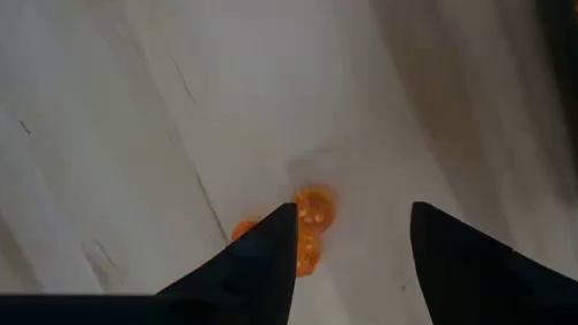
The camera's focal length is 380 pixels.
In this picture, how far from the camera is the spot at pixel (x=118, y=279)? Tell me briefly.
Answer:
The distance from the camera to the spot at pixel (x=118, y=279) is 235 millimeters.
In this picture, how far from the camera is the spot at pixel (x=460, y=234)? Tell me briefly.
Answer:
The distance from the camera to the spot at pixel (x=460, y=234) is 81 millimeters.
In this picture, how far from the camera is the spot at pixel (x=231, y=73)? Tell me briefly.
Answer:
The distance from the camera to the spot at pixel (x=231, y=73) is 186 millimeters.
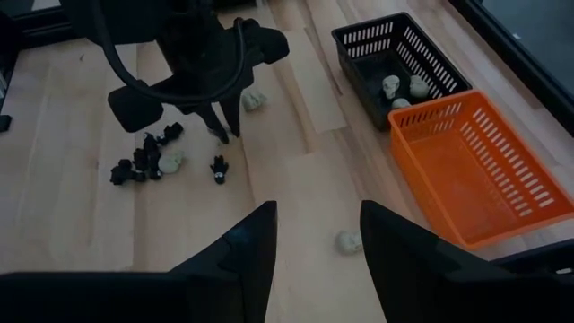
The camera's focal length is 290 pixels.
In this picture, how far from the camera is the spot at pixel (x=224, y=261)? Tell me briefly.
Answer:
The distance from the camera to the spot at pixel (x=224, y=261) is 62 millimeters.
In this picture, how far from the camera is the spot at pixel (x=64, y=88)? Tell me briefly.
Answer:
The distance from the camera to the spot at pixel (x=64, y=88) is 432 millimeters.
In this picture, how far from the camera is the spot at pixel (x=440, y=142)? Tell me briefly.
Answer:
The distance from the camera to the spot at pixel (x=440, y=142) is 353 millimeters.
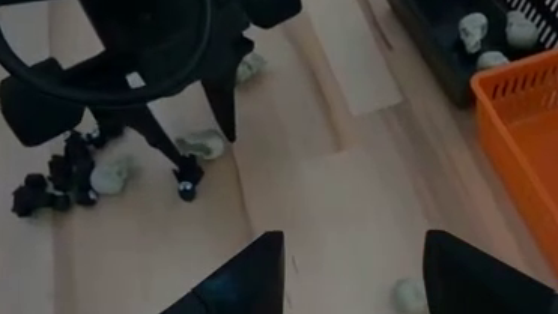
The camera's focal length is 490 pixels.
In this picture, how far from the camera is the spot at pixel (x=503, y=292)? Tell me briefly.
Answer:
The distance from the camera to the spot at pixel (x=503, y=292) is 72 millimeters.
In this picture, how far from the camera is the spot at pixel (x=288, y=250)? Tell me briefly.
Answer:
The distance from the camera to the spot at pixel (x=288, y=250) is 322 millimeters.
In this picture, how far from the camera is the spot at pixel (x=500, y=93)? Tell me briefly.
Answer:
The distance from the camera to the spot at pixel (x=500, y=93) is 319 millimeters.
